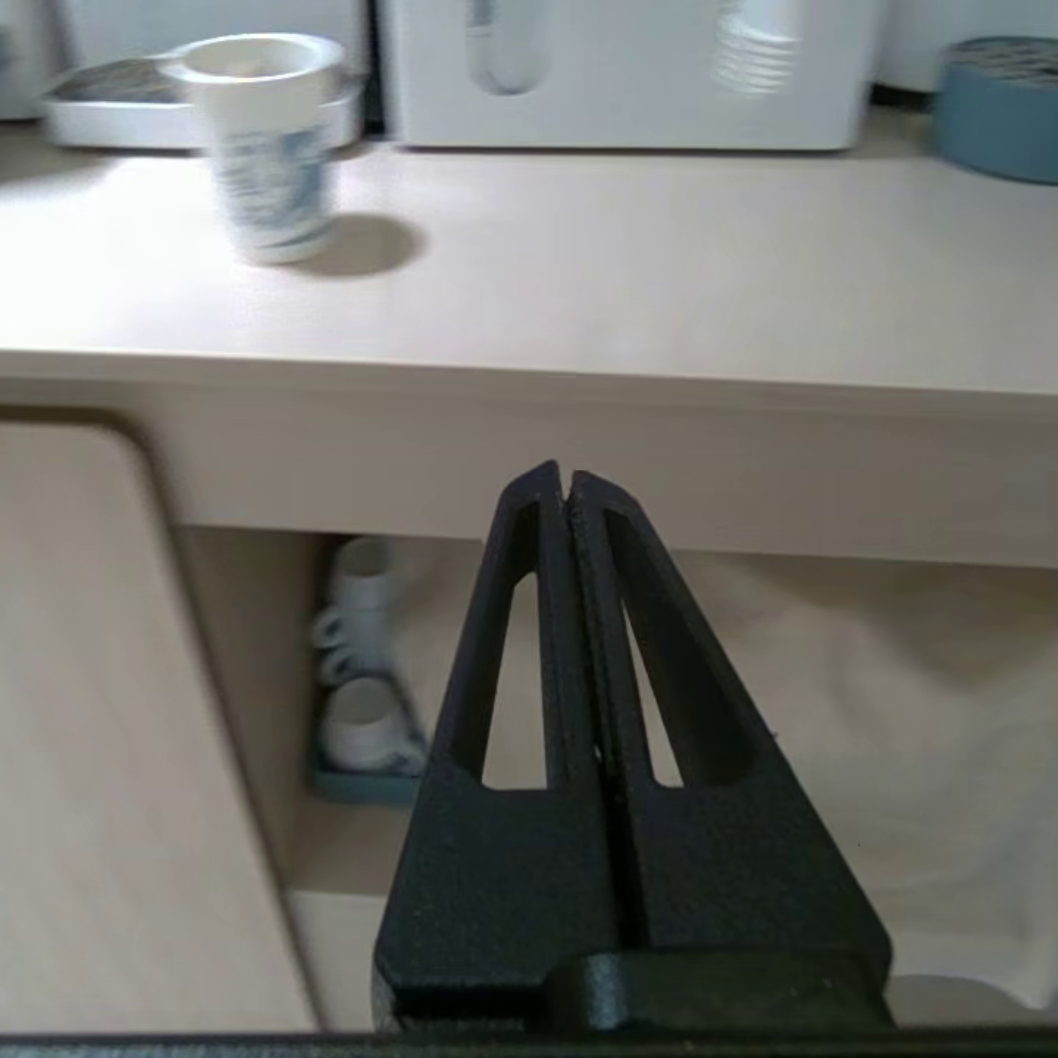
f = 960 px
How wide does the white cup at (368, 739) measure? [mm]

~74 millimeters.

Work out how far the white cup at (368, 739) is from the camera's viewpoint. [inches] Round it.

~30 inches.

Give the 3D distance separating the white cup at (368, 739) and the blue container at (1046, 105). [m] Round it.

~0.62 meters.

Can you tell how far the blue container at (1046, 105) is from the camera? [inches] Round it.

~21 inches.

